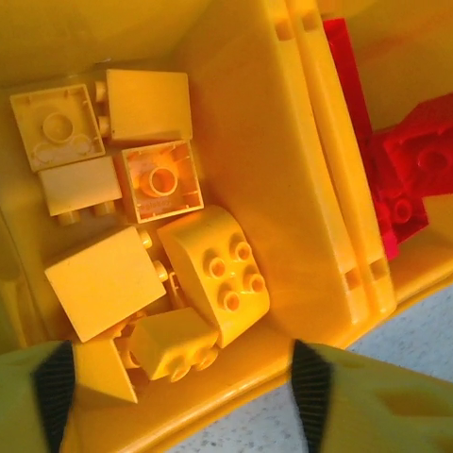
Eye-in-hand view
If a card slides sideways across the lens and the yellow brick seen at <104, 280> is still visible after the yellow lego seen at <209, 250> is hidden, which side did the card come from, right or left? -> Right.
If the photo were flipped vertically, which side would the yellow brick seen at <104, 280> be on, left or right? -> Left.
